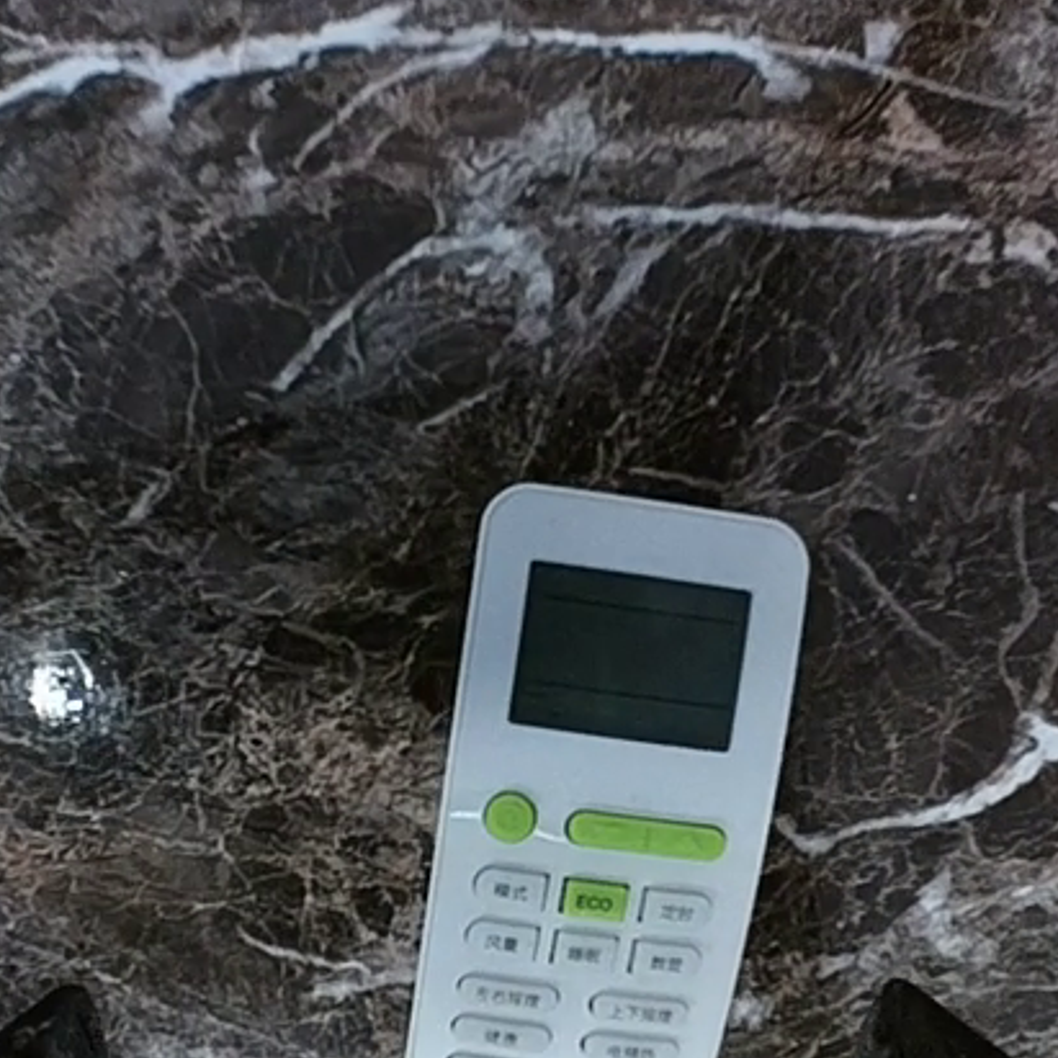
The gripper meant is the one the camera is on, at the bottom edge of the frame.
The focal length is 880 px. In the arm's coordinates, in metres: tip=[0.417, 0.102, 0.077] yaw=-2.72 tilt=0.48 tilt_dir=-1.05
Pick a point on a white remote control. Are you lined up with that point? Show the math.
White remote control: at (631, 655)
Spot straight below the gripper: (497, 919)
Gap right in the picture ~ 0.021 m
Gap up in the picture ~ 0.045 m
Picture right, in the arm's axes = (cos(yaw), sin(yaw)) = (cos(-2.72), sin(-2.72)) = (-0.912, -0.409)
Picture up, in the arm's axes = (-sin(yaw), cos(yaw)) = (0.409, -0.912)
Move = gap right * picture right + gap up * picture up = 0.021 * (-0.912, -0.409) + 0.045 * (0.409, -0.912) = (-0.001, -0.050) m
Goal = tip + move = (0.417, 0.102) + (-0.001, -0.050) = (0.416, 0.052) m
Length of the move = sqrt((-0.001)**2 + (-0.050)**2) = 0.050 m
Lined up (within 0.02 m)? 0.050 >= 0.02, so no
